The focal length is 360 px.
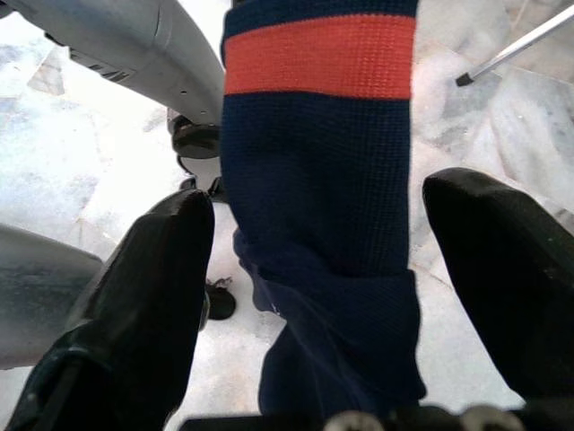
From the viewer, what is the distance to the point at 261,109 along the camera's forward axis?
0.285ft

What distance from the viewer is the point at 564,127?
2.947 feet

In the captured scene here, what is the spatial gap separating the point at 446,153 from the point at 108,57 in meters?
0.792

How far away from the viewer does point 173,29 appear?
0.972 ft

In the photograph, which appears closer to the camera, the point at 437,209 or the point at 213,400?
the point at 437,209

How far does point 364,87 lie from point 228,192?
0.046 metres

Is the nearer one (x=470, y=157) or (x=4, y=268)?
(x=4, y=268)

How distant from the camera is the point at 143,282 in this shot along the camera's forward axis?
0.061 metres

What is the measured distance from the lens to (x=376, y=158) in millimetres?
77

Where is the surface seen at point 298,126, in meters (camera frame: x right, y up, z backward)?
(0.002, 0.019, -0.083)

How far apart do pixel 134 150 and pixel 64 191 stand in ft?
0.614

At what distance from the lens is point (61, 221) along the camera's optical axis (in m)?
0.831

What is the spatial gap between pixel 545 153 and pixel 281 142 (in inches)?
40.32

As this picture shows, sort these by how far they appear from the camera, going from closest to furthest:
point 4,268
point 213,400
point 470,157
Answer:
1. point 4,268
2. point 213,400
3. point 470,157

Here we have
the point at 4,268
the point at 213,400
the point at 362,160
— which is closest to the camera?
the point at 362,160

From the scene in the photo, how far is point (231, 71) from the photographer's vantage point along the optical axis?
91 millimetres

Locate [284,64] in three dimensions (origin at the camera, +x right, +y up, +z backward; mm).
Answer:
(-1, 32, -81)

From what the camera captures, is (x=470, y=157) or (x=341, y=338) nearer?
(x=341, y=338)

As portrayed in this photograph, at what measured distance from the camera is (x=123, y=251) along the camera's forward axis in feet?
0.228

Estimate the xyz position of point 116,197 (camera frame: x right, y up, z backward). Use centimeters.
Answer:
(-40.0, 2.8, -84.3)

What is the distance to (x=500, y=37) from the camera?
94.6 centimetres

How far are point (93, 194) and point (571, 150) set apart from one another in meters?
1.159

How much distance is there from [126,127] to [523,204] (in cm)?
94.2
